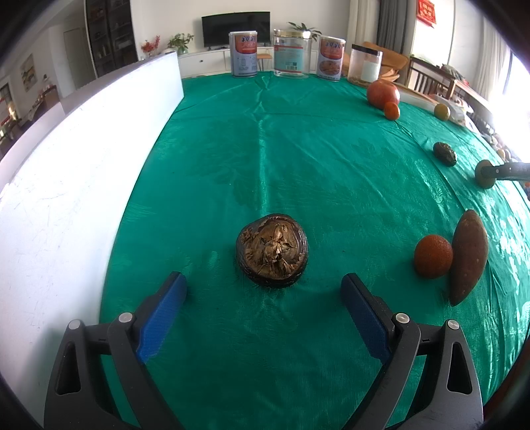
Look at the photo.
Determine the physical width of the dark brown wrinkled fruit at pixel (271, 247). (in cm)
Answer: 3.9 cm.
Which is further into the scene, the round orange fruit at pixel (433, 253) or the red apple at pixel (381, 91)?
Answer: The red apple.
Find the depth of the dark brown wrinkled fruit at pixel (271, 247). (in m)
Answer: 0.102 m.
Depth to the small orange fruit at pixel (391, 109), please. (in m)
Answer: 0.258 m.
